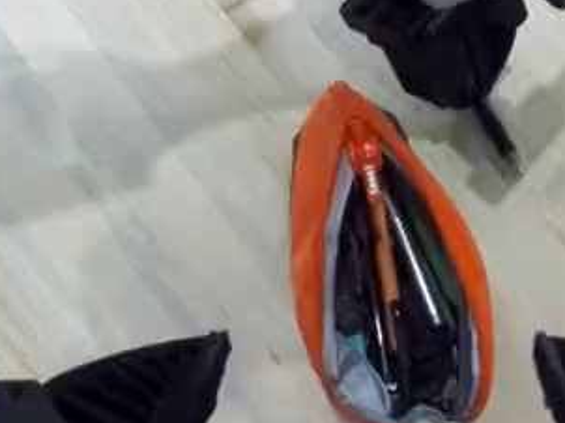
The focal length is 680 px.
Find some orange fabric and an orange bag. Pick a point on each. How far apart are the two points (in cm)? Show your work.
Orange fabric: at (339, 109), depth ≈ 40.2 cm
Orange bag: at (322, 178), depth ≈ 40.4 cm
Difference in the image plane ≈ 4.2 cm
Depth difference = 40.4 - 40.2 = 0.2 cm
Total distance = sqrt(difference in the image plane^2 + depth difference^2) = sqrt(4.2^2 + 0.2^2) = 4.2 cm
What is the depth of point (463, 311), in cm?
39.9
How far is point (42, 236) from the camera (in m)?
0.457
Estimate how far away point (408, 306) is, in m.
0.437
